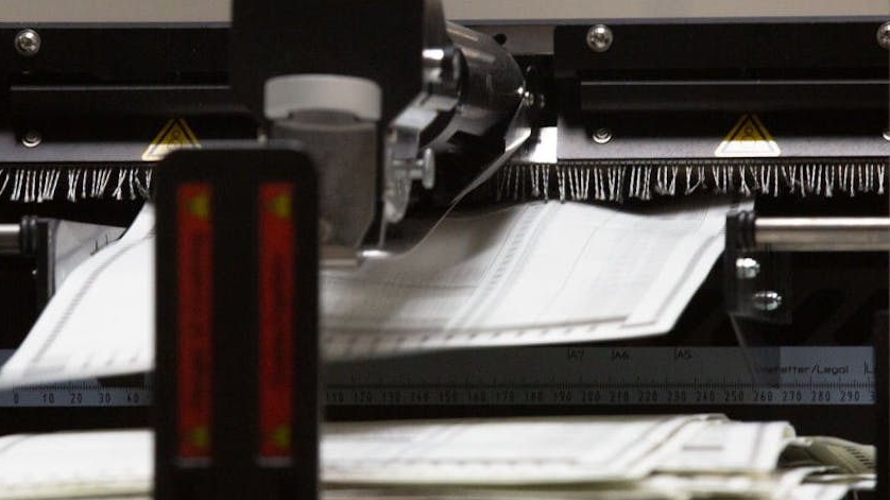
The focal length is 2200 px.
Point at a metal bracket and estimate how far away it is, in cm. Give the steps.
Pixel: (755, 275)
Edges: (732, 213), (774, 323)
Span in pixels = √((774 − 732)² + (323 − 213)²) = 118 px
Actual span ≈ 4.1 cm
Distance = focal length × actual span / span in pixels = 2200 × 4.1 / 118 = 76.4 cm
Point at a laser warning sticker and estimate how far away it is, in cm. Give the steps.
Pixel: (748, 140)
Edges: (719, 143), (774, 139)
Span in pixels = √((774 − 719)² + (143 − 139)²) = 55 px
Actual span ≈ 2.2 cm
Distance = focal length × actual span / span in pixels = 2200 × 2.2 / 55 = 88.0 cm
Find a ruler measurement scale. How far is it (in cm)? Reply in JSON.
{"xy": [530, 378], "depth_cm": 85.4}
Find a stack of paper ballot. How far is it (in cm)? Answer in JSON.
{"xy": [443, 482], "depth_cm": 62.9}
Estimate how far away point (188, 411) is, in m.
0.60
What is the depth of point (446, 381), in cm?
85.6
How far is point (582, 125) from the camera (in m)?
0.87
